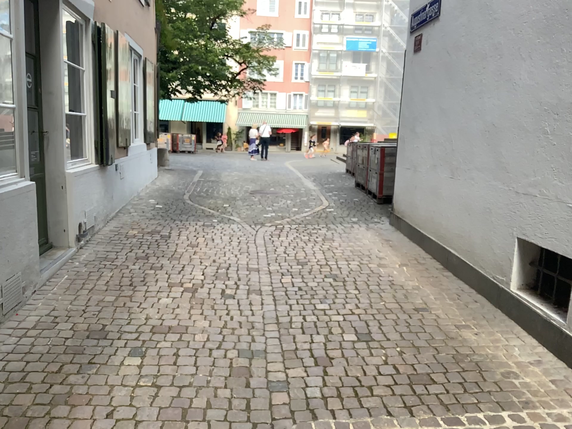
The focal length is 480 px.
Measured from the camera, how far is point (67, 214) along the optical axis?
4457 millimetres

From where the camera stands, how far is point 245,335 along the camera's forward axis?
3064mm

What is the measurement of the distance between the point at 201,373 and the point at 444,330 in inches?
64.2

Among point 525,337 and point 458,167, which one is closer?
point 525,337

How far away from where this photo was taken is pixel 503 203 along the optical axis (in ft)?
11.6

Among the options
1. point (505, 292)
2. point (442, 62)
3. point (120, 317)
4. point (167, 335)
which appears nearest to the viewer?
point (167, 335)

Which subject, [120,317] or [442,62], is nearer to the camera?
[120,317]

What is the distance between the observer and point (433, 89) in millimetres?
4941

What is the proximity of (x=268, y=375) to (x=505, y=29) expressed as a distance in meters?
2.99

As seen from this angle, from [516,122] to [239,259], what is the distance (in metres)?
2.67

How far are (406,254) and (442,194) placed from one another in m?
0.76

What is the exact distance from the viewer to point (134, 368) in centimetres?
258

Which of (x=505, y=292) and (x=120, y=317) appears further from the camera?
(x=505, y=292)

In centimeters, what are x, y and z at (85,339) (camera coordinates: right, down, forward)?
(-118, 75, 287)

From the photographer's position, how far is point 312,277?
4207mm

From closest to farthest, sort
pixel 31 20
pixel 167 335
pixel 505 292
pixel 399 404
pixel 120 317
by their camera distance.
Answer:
pixel 399 404 < pixel 167 335 < pixel 120 317 < pixel 505 292 < pixel 31 20

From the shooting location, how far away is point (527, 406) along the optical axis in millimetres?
2355

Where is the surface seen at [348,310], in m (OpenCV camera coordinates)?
(0.49, 0.70, 3.48)

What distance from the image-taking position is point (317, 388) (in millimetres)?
2479

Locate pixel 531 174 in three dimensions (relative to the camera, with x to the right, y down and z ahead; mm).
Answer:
(1668, -269, 3180)

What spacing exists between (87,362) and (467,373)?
210cm

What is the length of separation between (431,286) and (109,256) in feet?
9.60

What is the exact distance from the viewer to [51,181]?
4.24 meters
